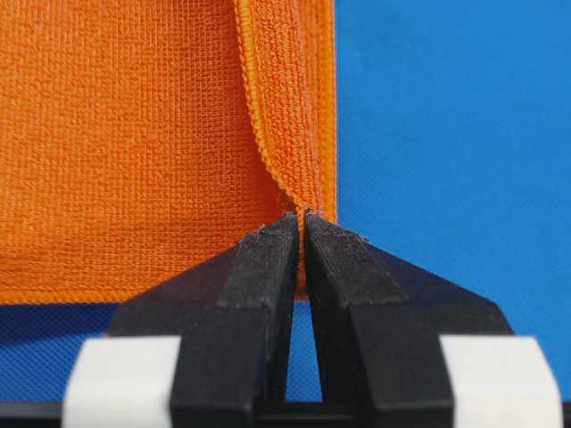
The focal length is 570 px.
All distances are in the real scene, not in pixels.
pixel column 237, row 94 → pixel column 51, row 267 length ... 84mm
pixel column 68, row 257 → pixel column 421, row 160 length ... 130mm
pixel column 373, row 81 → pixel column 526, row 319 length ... 105mm
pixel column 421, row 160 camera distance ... 212mm
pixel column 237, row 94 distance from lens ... 194mm
